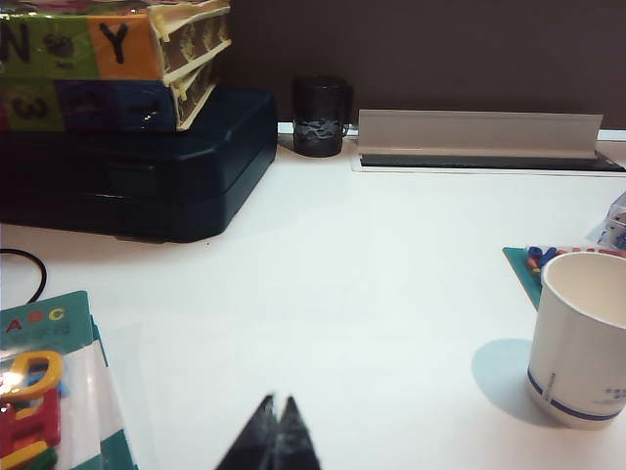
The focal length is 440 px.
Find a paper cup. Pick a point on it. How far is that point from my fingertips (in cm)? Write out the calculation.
Where the fingertips would meet: pixel (278, 414), depth ≈ 9.5 cm
Paper cup: pixel (582, 338), depth ≈ 23.0 cm
Ahead = object depth - fingertip depth = 23.0 - 9.5 = 13.5 cm
Right of the fingertips ≈ 14.4 cm
Down from the fingertips ≈ 1.5 cm
Total distance = sqrt(ahead^2 + right^2 + down^2) = sqrt(13.5^2 + 14.4^2 + 1.5^2) = 19.8 cm
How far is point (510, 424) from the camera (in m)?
0.27
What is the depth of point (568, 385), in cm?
25.1
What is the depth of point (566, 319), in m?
0.23
